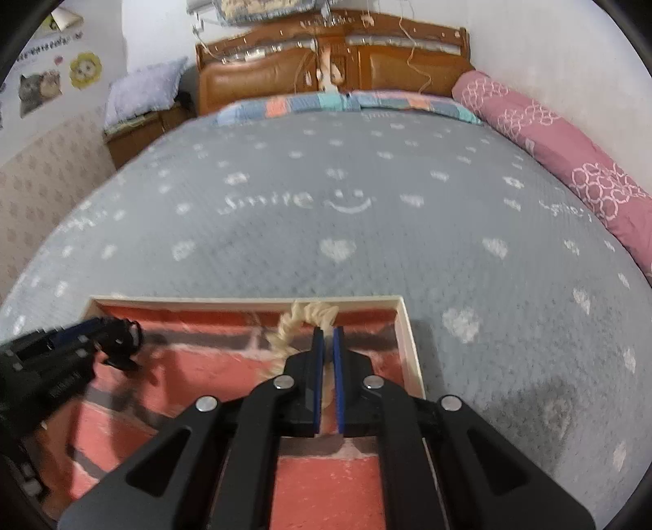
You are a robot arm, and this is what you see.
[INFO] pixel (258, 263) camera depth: 27.2 centimeters
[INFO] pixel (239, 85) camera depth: 116.3 centimeters
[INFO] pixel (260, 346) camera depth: 19.3 centimeters
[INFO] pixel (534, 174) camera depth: 47.5 centimeters
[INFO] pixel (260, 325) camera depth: 20.4 centimeters
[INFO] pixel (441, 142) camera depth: 60.6 centimeters
